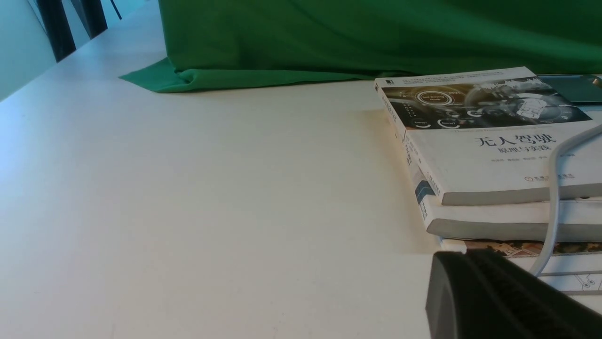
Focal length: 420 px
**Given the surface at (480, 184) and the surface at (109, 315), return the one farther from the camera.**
surface at (480, 184)

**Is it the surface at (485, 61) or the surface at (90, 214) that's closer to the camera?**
surface at (90, 214)

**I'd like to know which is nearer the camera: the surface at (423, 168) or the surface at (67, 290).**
surface at (67, 290)

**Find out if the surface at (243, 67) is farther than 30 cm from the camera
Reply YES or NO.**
YES.

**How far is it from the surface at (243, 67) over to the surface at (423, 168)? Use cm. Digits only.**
34.0

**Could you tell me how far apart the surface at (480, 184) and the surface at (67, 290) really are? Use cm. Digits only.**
32.3

